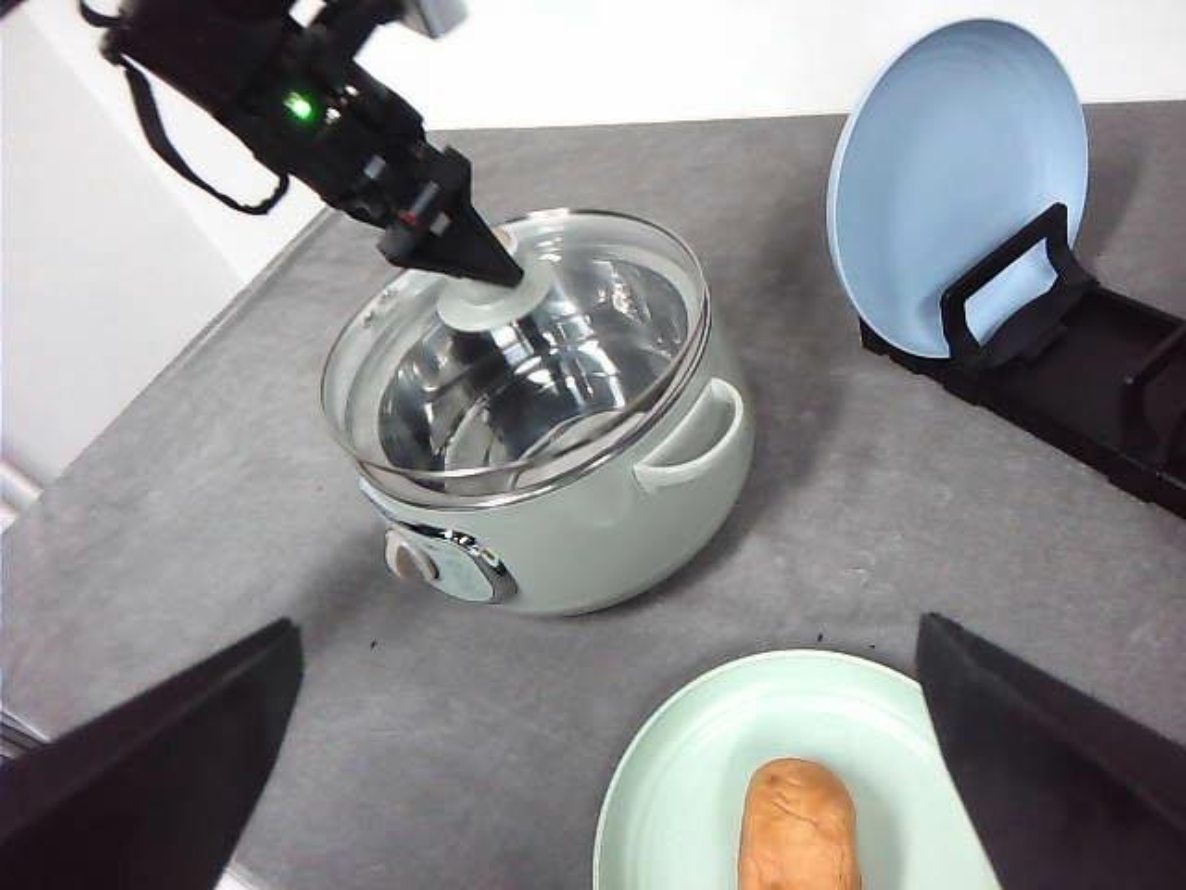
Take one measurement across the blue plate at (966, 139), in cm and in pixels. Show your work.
True span: about 19.1 cm
Opposite edges: (841, 281), (1066, 73)
Span in the image = sqrt((1066 - 841)^2 + (281 - 73)^2) = 306 px
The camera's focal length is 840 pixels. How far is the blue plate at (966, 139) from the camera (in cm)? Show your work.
Distance from the camera = focal length * true span / span in the image = 840 * 19.1 / 306 = 52.4 cm
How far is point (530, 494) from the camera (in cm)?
42.7
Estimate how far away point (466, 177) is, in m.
0.440
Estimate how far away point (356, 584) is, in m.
0.613
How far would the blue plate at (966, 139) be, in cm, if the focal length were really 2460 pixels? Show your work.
Distance from the camera = focal length * true span / span in the image = 2460 * 19.1 / 306 = 153.5 cm
